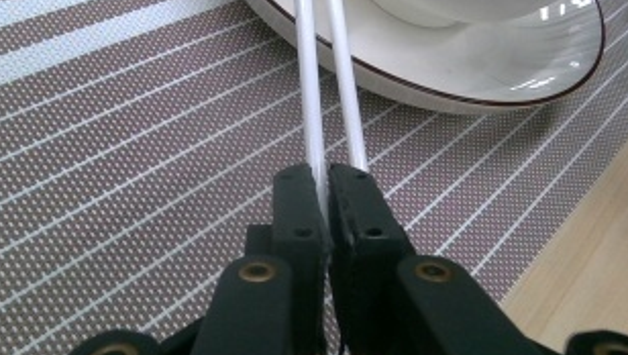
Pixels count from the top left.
Query: nearer the camera? the spot at [62, 129] or the spot at [469, 313]
Tell me briefly.
Result: Should be the spot at [469, 313].
Query: In the actual world, the spot at [469, 313] is how far from the spot at [398, 88] in centimeters? Tell me briefly.
Result: Straight line: 9.5 centimetres.
Query: what's the real distance the spot at [624, 105] to the spot at [225, 302]
(Unit: centimeters) Tell me briefly.
Result: About 24.9 centimetres, straight-line.
